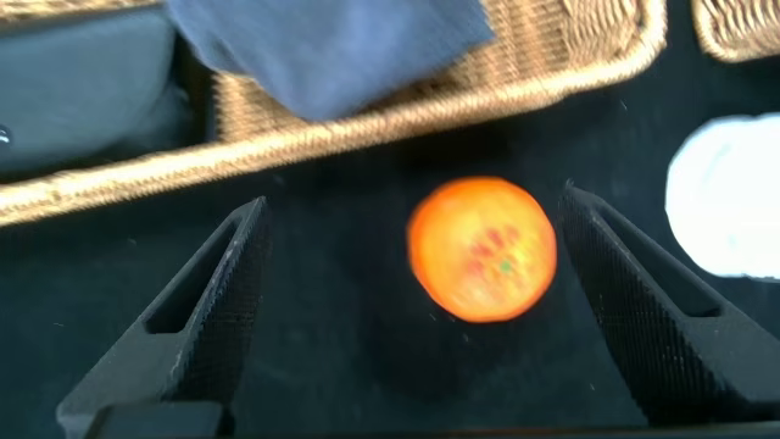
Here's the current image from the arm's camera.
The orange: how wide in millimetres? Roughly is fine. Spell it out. Sixty-five millimetres.
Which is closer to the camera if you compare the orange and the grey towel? The grey towel.
